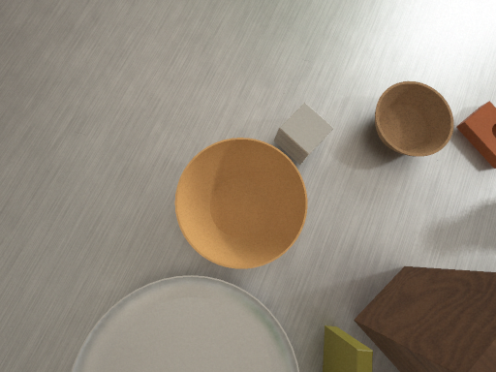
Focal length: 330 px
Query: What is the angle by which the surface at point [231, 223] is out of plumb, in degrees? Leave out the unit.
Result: 90
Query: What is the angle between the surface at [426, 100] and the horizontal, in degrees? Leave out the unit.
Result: 65
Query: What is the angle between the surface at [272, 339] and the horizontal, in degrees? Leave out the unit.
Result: 32
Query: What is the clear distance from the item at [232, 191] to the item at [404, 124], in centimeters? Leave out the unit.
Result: 10
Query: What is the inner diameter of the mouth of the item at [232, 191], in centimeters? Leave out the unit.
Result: 12
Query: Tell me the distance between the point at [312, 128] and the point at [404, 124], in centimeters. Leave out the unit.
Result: 12
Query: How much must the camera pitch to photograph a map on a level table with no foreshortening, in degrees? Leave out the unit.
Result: 12
